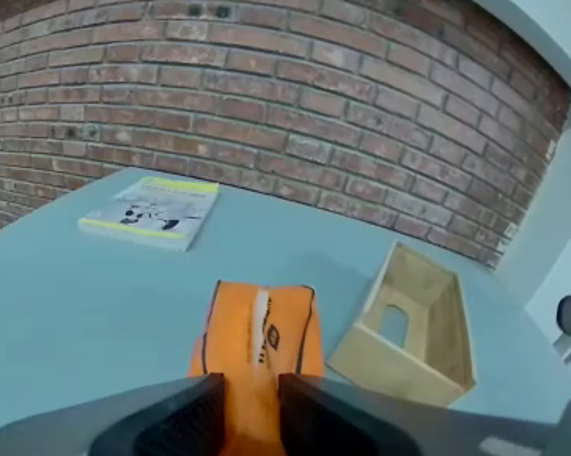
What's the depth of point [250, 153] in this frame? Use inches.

The depth is 24 inches.

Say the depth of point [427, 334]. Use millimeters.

Looks like 300 millimeters.

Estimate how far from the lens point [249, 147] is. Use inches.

I'd say 24 inches.

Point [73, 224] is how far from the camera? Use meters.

0.30 meters, roughly.

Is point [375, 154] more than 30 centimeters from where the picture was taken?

yes

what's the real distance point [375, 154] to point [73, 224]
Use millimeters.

It comes to 681 millimeters.

